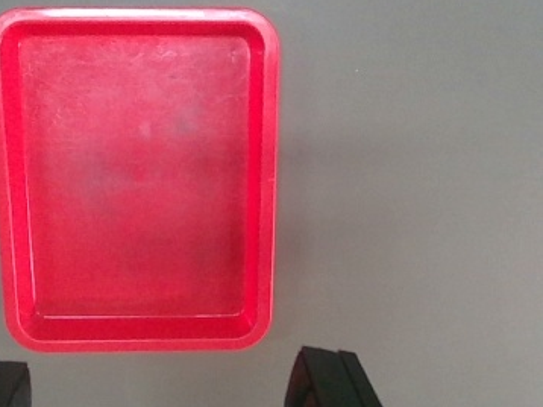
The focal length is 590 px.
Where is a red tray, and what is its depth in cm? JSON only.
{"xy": [134, 116], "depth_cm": 56.5}
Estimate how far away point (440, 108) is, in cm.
57.4
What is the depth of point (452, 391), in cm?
64.3
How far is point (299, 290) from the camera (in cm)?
61.1
